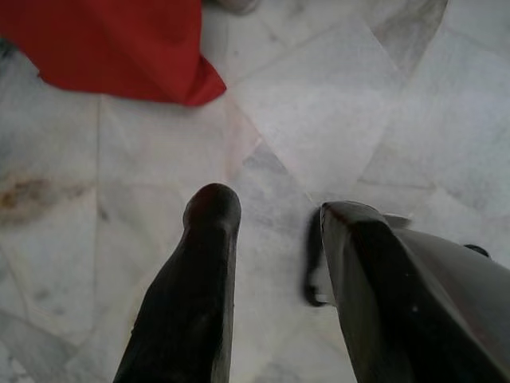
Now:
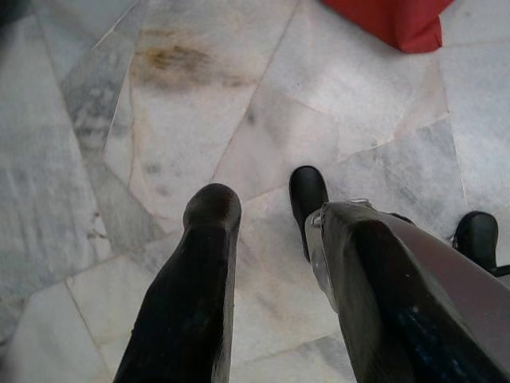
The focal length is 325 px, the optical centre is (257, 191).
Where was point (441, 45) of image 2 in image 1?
[226, 87]
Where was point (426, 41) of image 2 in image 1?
[209, 90]
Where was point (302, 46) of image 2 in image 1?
[117, 138]
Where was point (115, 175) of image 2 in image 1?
[12, 316]
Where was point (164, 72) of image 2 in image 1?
[16, 209]
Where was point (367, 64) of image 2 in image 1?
[176, 128]
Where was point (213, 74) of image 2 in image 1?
[56, 193]
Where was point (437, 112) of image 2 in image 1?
[252, 140]
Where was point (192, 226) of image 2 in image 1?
on the gripper
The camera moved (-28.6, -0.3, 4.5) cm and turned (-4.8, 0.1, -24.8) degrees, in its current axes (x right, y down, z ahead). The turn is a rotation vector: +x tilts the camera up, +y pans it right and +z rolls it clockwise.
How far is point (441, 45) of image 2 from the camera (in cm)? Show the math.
In image 1: (226, 87)
Lens distortion: small
Corrected for the turn = (226, 87) rotated by (4.8, -0.1, 24.8) degrees = (278, 53)
Parallax in x = 278 - 441 = -163 px
Pixels from centre = 278 - 257 = 21 px
Depth = (focal length × move right - pixels from centre × move ahead) / parallax = (325 × (-28.6) - 21 × 4.5) / (-163) = (-9295 - 94.5) / (-163) = -9389.5 / (-163) = 57.6 cm
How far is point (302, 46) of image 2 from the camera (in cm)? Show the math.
In image 1: (117, 138)
Lens distortion: small
Corrected for the turn = (117, 138) rotated by (4.8, -0.1, 24.8) degrees = (155, 55)
Parallax in x = 155 - 302 = -147 px
Pixels from centre = 155 - 257 = -102 px
Depth = (focal length × move right - pixels from centre × move ahead) / parallax = (325 × (-28.6) - (-102) × 4.5) / (-147) = (-9295 - (-459)) / (-147) = -8836 / (-147) = 60.1 cm
